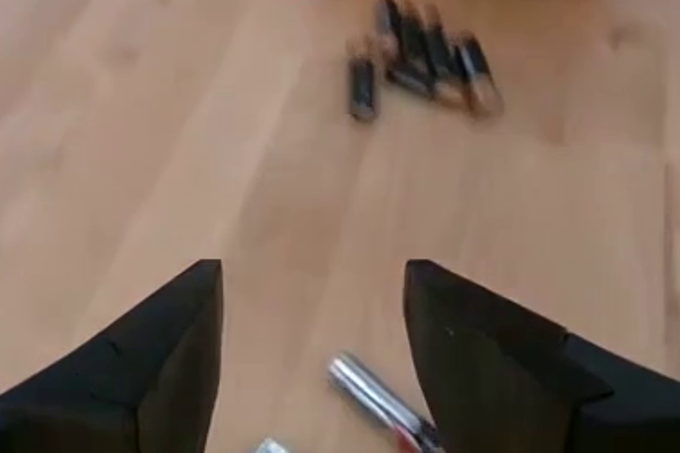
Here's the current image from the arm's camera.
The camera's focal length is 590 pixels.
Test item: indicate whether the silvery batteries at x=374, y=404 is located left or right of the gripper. The answer is right.
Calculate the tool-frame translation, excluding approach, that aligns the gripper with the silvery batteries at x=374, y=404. The gripper should go 1.2 inches right and 4.0 inches down.
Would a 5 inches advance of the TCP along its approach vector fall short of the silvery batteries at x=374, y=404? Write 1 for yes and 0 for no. 0
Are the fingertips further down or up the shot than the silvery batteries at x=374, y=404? In the shot, the fingertips appear further up.
